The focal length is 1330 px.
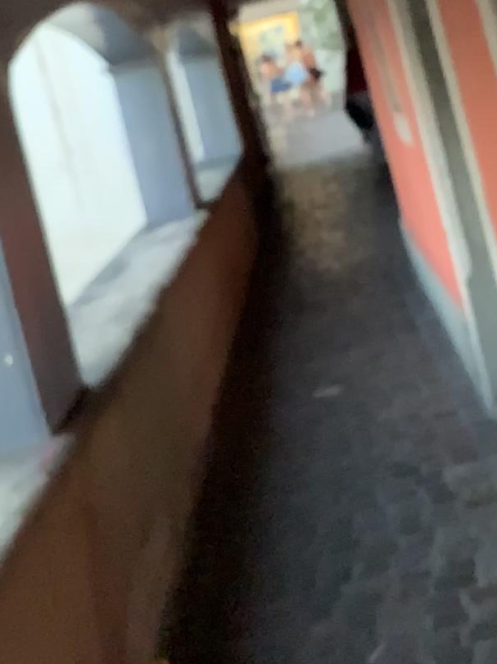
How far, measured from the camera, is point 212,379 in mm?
5030

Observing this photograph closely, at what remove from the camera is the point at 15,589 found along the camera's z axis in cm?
250

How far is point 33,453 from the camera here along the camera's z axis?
306 centimetres

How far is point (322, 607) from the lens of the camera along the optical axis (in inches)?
134

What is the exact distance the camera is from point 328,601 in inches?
135

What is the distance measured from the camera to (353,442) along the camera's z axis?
4.55m

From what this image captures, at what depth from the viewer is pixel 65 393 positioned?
11.3 feet

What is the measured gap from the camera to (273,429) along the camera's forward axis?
15.9 ft
